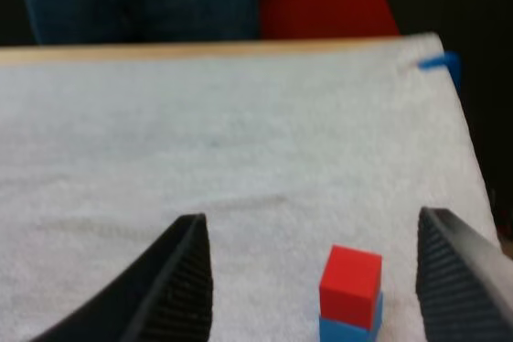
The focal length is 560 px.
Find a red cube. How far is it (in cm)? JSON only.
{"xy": [352, 277], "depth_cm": 40.5}
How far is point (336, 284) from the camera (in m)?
0.401
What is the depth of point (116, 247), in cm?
54.3
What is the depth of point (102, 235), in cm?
55.6
